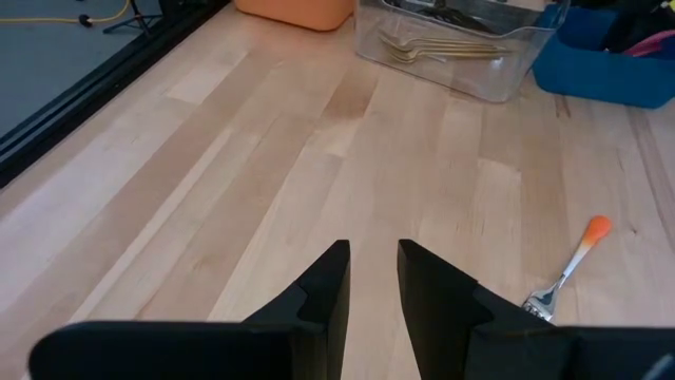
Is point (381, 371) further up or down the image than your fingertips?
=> down
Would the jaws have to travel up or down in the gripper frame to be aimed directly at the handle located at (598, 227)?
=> down
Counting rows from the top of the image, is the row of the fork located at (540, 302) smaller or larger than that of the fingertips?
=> larger
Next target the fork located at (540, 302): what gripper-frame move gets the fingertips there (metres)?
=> 0.155 right, 0.126 down, 0.137 forward
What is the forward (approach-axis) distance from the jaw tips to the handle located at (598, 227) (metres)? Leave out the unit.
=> 0.204
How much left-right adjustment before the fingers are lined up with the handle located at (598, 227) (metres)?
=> 0.241 right
